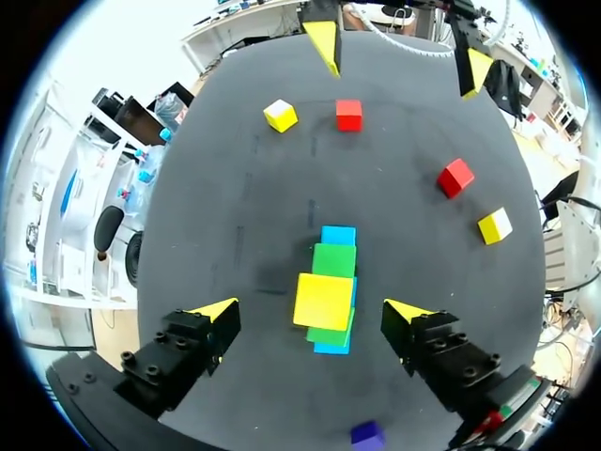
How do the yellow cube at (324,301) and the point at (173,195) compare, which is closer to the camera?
The yellow cube at (324,301).
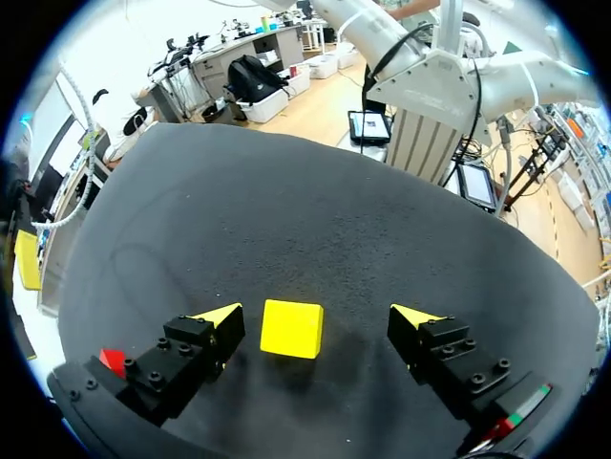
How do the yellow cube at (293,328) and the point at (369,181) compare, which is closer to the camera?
The yellow cube at (293,328).
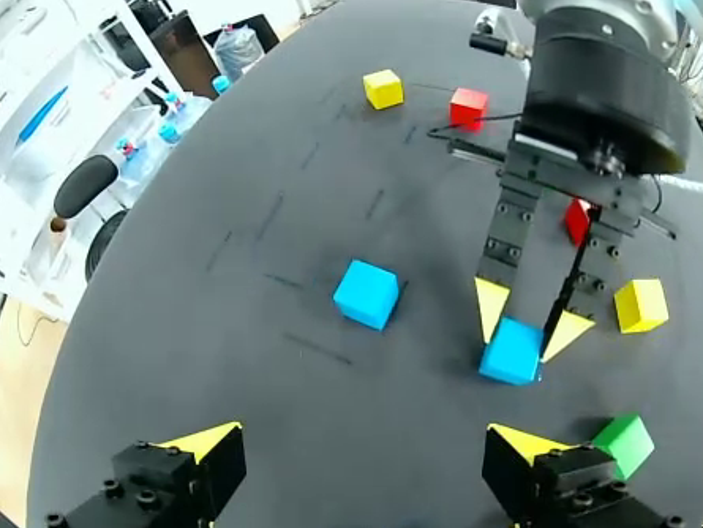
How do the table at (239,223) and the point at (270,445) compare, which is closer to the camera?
The point at (270,445).
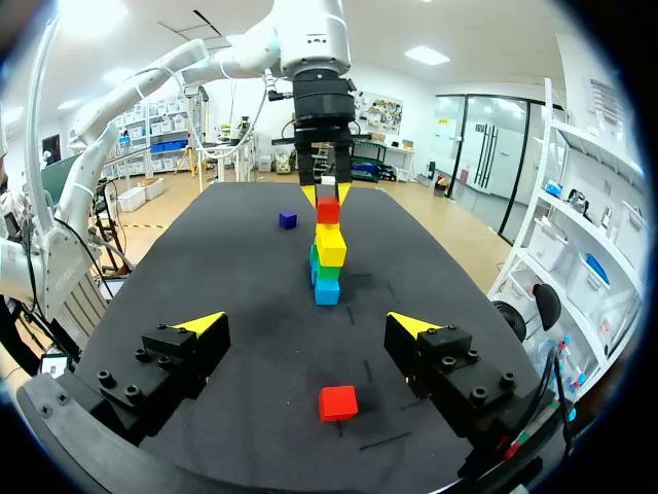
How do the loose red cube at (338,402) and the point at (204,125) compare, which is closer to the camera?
The loose red cube at (338,402).
